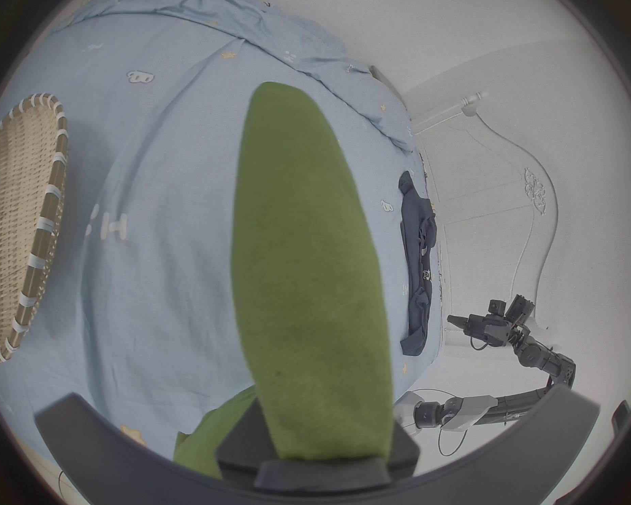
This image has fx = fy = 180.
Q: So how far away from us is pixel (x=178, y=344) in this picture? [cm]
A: 14.5 cm
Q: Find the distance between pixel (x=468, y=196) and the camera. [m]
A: 0.694 m
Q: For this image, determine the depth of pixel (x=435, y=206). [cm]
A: 84.7 cm
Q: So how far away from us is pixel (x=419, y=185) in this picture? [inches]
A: 29.4 in
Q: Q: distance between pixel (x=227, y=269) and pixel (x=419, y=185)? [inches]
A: 35.1 in
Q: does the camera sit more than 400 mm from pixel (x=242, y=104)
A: no
